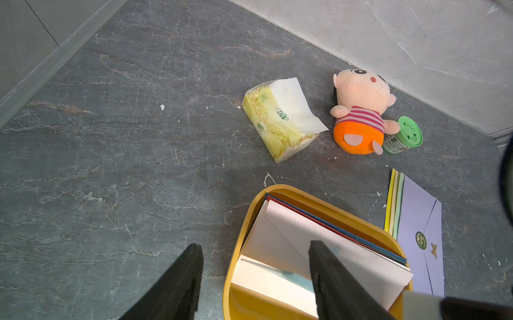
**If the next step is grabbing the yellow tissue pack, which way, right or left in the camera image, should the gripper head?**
Right

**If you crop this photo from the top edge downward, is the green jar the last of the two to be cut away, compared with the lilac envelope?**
No

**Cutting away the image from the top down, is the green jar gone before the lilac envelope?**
Yes

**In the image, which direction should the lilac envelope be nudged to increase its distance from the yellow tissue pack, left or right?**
Right

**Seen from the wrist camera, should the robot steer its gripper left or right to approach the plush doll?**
Right

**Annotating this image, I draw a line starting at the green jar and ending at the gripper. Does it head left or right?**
Left

